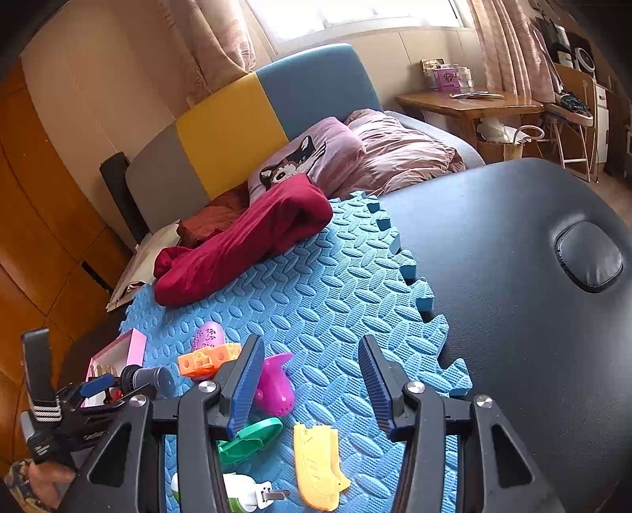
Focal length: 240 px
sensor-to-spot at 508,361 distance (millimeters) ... 139
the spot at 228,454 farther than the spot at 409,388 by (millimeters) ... 73
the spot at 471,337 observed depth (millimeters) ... 167
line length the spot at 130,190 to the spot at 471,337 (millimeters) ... 1274
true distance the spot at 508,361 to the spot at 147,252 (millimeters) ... 895
